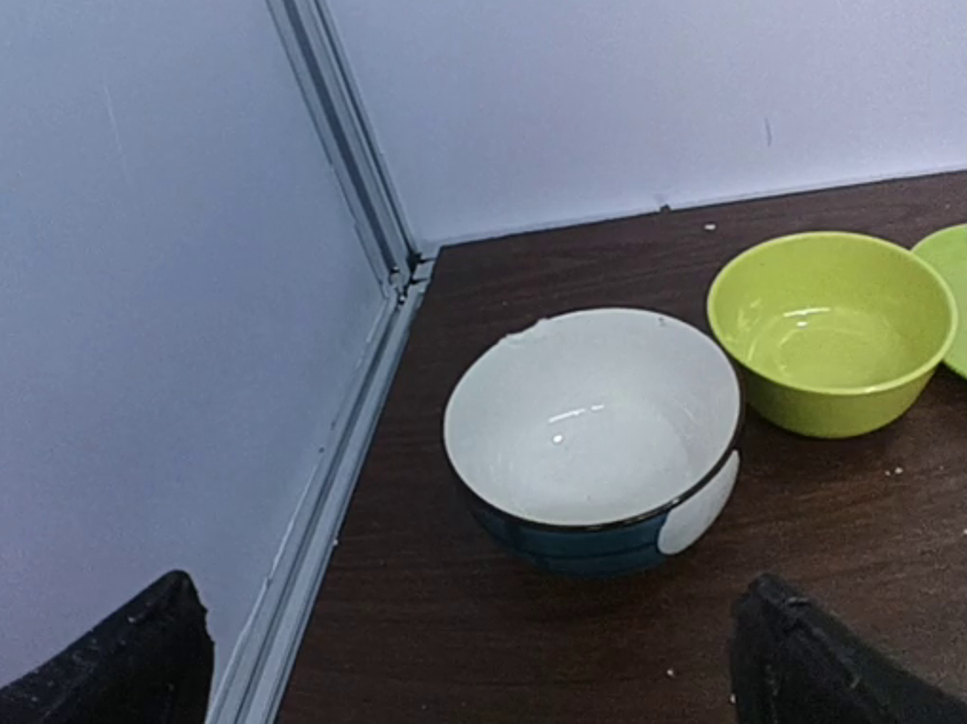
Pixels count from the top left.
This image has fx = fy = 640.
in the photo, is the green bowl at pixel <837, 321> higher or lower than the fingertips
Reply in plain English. The green bowl at pixel <837, 321> is higher in the photo.
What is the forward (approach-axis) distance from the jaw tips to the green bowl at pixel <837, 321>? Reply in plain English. I'd say 189 mm.
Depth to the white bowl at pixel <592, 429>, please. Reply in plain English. Looks like 268 mm.
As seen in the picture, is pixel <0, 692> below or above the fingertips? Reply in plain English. In the picture, pixel <0, 692> is below the fingertips.
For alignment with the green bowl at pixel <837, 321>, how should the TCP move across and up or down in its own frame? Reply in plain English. It's 184 mm right and 44 mm down.
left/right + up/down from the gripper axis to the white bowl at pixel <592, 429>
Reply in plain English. It's 53 mm right and 80 mm down.
